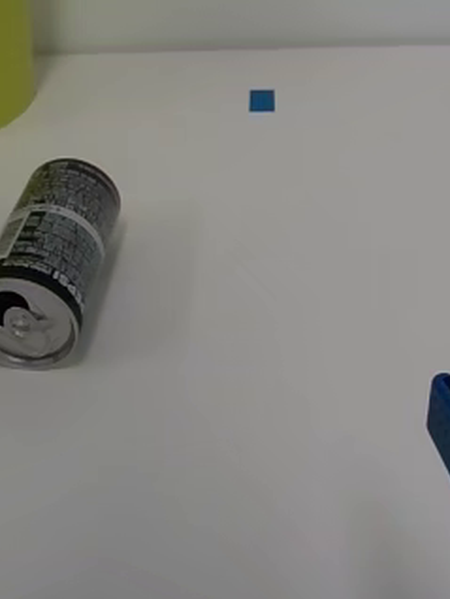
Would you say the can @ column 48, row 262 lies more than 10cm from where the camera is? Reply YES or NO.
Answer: YES.
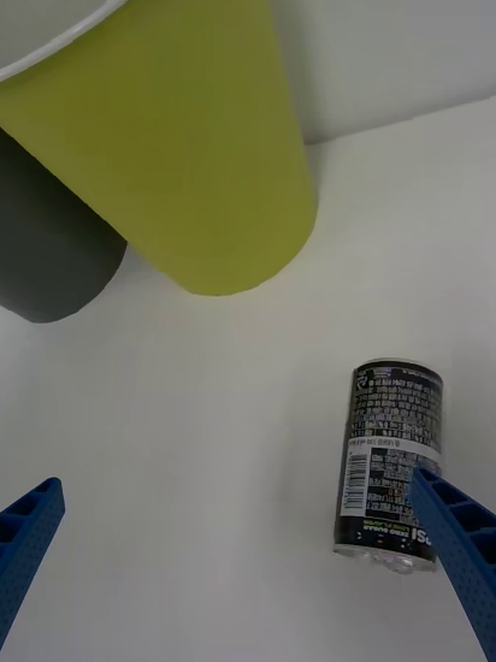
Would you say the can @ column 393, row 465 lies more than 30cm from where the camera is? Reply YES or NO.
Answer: NO.
